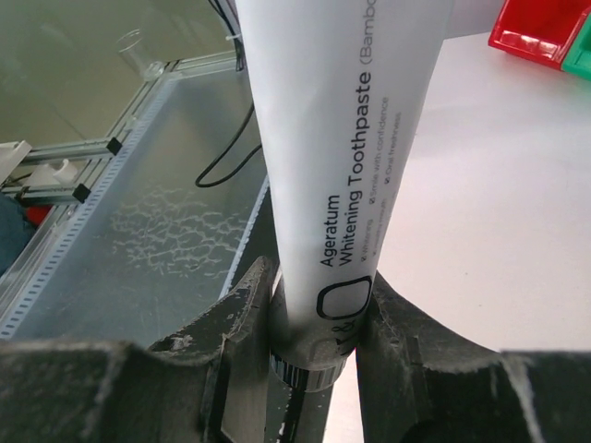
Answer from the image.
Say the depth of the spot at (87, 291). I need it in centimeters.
60.5 centimeters
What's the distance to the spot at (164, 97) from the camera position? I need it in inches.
35.3 inches
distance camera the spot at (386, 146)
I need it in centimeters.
7.0 centimeters
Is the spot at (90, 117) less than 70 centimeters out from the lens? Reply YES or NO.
NO
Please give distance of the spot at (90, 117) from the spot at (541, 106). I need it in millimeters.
992 millimeters
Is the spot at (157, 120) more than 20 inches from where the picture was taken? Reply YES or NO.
YES
